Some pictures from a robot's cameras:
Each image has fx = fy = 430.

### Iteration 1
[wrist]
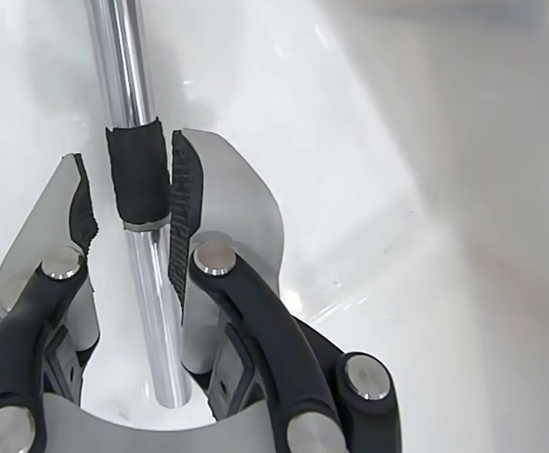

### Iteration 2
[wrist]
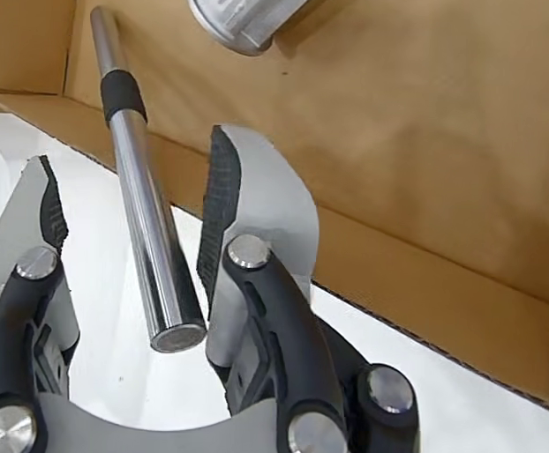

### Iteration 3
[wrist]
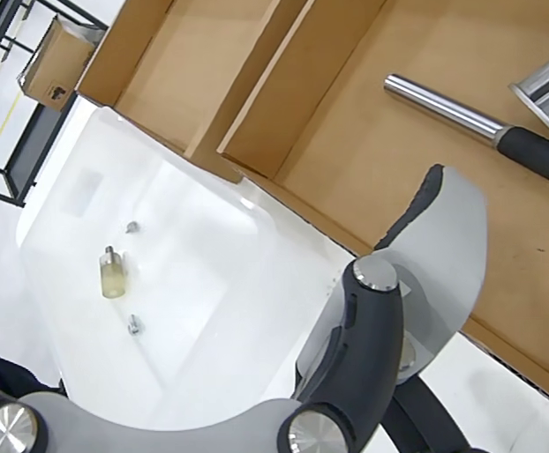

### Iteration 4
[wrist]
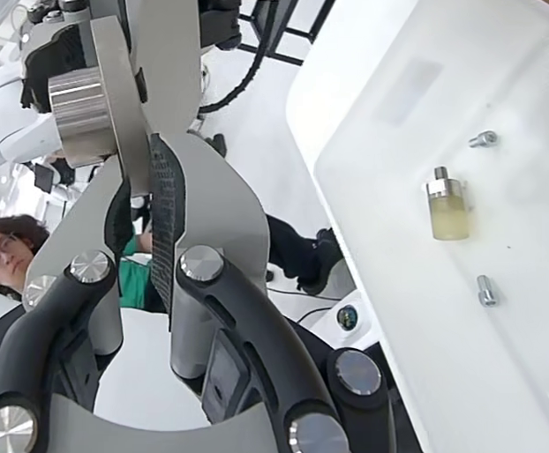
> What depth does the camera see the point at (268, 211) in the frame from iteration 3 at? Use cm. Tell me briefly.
I'd say 37.3 centimeters.
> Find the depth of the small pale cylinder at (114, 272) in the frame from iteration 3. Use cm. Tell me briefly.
It's roughly 45.2 centimeters from the lens.
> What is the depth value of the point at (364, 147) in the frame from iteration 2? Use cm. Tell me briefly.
The depth is 17.5 centimeters.
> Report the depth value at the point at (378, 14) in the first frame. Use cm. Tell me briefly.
About 14.3 centimeters.
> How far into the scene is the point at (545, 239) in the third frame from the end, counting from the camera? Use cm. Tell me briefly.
That's 14.8 centimeters.
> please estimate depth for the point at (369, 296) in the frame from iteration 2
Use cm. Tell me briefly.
It's roughly 12.2 centimeters from the lens.
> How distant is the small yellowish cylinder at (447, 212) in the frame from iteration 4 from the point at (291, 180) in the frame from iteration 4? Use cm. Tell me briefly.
Somewhere around 176.3 centimeters.
